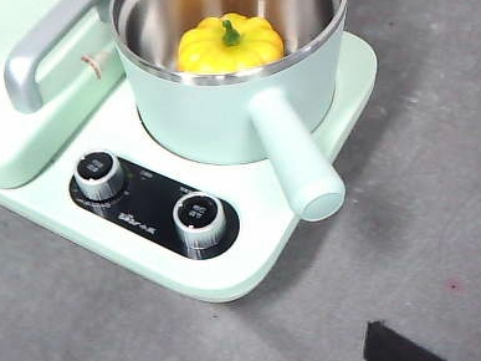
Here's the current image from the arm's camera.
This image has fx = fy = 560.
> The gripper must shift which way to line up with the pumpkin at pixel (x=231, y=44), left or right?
right
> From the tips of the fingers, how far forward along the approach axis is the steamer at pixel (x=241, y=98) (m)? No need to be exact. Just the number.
0.24
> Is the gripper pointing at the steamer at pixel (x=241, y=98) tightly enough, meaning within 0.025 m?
No
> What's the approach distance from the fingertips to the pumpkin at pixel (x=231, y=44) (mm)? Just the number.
288
